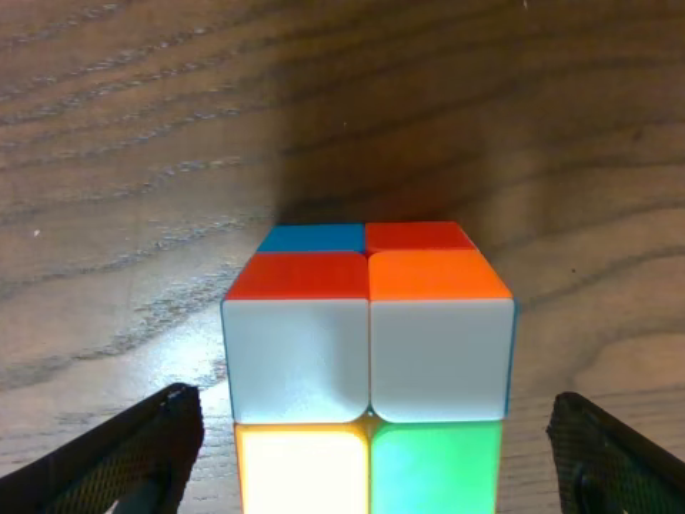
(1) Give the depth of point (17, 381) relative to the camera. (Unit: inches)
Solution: 5.6 in
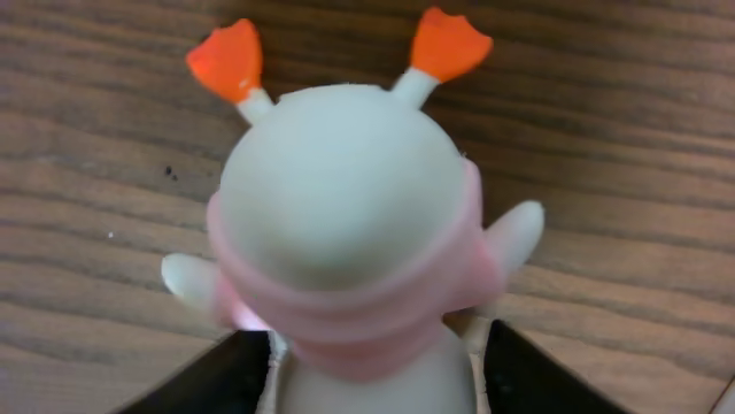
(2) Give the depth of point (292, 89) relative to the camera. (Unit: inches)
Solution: 3.6 in
